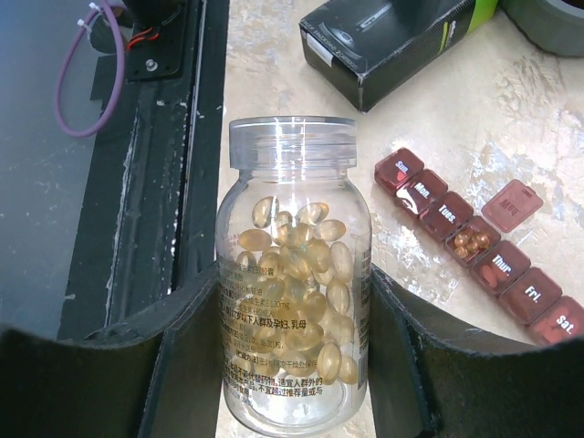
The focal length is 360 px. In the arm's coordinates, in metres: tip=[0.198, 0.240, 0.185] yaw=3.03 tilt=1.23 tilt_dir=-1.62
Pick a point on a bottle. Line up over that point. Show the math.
Bottle: pixel (293, 237)
Spot straight below the gripper: (295, 267)
Gap right in the picture ≈ 0.009 m
Gap up in the picture ≈ -0.004 m
Picture right, in the arm's axes = (cos(yaw), sin(yaw)) = (cos(3.03), sin(3.03)) = (-0.994, 0.111)
Picture up, in the arm's axes = (-sin(yaw), cos(yaw)) = (-0.111, -0.994)
Move = gap right · picture right + gap up · picture up = 0.009 · (-0.994, 0.111) + (-0.004) · (-0.111, -0.994) = (-0.009, 0.005) m
Target = tip + move = (0.198, 0.240) + (-0.009, 0.005) = (0.189, 0.245) m
Distance to move = √((-0.009)² + 0.005²) = 0.010 m
Lined up to begin with (within 0.02 m)? 0.010 < 0.02, so yes
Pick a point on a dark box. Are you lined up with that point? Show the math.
Dark box: pixel (368, 46)
Spot straight below the gripper: (295, 267)
Gap right in the picture ≈ 0.045 m
Gap up in the picture ≈ 0.233 m
Picture right, in the arm's axes = (cos(yaw), sin(yaw)) = (cos(3.03), sin(3.03)) = (-0.994, 0.111)
Picture up, in the arm's axes = (-sin(yaw), cos(yaw)) = (-0.111, -0.994)
Move = gap right · picture right + gap up · picture up = 0.045 · (-0.994, 0.111) + 0.233 · (-0.111, -0.994) = (-0.071, -0.227) m
Target = tip + move = (0.198, 0.240) + (-0.071, -0.227) = (0.127, 0.013) m
Distance to move = √((-0.071)² + (-0.227)²) = 0.238 m
Lined up (within 0.02 m)? 0.238 ≥ 0.02, so no
